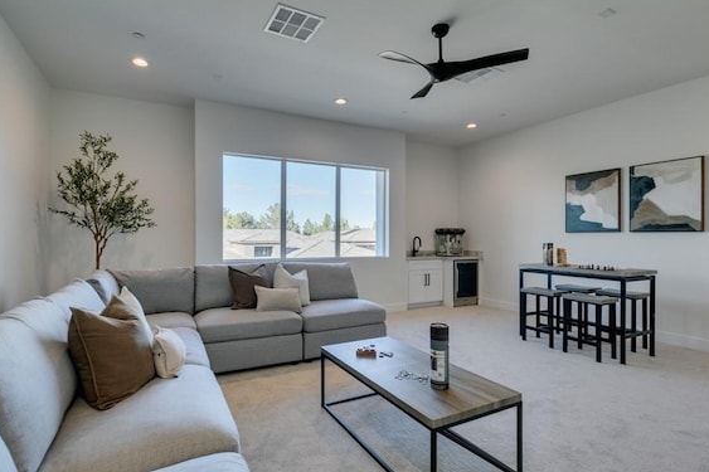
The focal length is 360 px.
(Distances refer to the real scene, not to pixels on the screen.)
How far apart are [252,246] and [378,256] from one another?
1.98m

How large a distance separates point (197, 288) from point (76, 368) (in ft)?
6.39

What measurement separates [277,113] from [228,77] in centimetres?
115

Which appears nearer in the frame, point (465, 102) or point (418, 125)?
point (465, 102)

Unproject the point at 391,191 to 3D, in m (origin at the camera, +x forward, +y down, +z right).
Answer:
(5.73, -0.70, 0.57)

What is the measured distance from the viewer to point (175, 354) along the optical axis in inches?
72.2

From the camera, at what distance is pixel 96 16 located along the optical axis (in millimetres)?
2677

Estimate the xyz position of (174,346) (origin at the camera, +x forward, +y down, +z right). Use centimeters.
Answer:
(185, 58, -95)

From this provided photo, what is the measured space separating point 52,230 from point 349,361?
4.01 metres

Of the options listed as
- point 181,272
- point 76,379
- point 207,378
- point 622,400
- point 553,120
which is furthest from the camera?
point 553,120

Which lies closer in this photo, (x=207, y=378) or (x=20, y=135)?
(x=207, y=378)

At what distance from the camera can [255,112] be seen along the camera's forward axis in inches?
186

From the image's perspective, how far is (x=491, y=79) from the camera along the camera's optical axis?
153 inches

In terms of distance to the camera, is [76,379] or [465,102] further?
[465,102]

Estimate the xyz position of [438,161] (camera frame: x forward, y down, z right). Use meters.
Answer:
(6.73, -1.37, 1.55)

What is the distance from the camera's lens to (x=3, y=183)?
275 cm

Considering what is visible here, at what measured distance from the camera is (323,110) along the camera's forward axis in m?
4.79

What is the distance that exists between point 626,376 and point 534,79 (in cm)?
297

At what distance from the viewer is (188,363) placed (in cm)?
204

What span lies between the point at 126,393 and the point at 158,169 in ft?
12.2

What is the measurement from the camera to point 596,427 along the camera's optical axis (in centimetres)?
229

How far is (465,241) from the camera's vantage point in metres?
6.79

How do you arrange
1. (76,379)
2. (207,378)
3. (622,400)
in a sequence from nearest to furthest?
(76,379) → (207,378) → (622,400)
